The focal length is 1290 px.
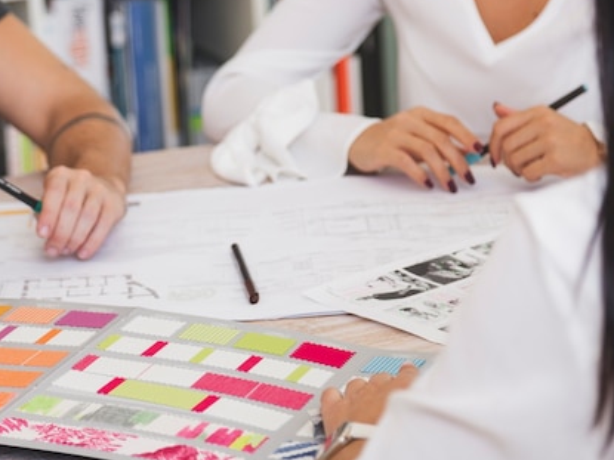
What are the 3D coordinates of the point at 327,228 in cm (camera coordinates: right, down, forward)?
(2, 0, 134)

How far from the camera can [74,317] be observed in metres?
1.13

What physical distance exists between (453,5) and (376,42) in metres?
1.19

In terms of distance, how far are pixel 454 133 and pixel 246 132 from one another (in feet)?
0.87

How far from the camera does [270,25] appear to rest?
1787 mm

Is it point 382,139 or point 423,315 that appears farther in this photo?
point 382,139

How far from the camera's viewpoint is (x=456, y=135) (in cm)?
146

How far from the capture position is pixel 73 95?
1765 mm

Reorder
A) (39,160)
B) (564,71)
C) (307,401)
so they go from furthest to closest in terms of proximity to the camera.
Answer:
(39,160) → (564,71) → (307,401)

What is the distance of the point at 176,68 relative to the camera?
2709 millimetres

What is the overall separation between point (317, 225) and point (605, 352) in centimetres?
72

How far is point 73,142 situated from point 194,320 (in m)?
0.59

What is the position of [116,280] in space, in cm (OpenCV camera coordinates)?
(-19, 5, 125)

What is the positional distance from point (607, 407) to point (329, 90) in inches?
83.4

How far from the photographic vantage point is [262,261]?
1266mm

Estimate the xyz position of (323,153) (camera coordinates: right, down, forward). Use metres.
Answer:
(0.02, -0.09, 1.53)

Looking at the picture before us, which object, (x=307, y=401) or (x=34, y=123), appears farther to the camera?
(x=34, y=123)

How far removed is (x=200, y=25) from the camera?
9.47 feet

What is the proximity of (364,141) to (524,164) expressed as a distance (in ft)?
0.64

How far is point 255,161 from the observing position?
153 centimetres

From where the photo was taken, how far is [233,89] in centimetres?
174

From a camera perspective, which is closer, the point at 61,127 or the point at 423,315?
the point at 423,315

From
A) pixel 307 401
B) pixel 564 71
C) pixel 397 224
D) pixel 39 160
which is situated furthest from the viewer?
pixel 39 160
